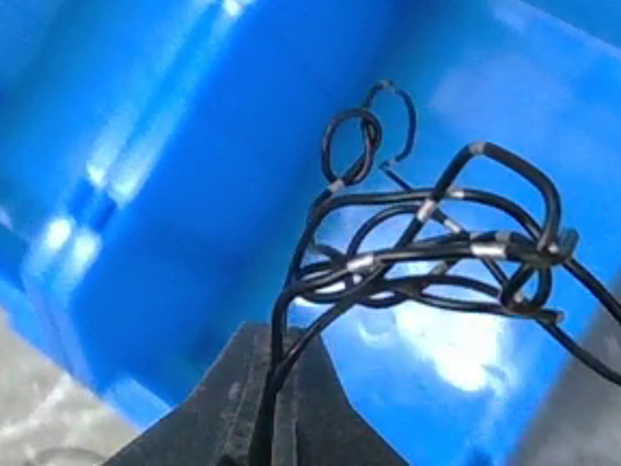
How far back from the lens is the point at 184,281? Round it.

37cm or so.

How far back from the lens is the point at 78,333? Round it.

32cm or so.

How far back from the lens is the point at 445,417? Round it.

37cm or so.

How far back from the lens is the point at 367,33? Round it.

38cm or so.

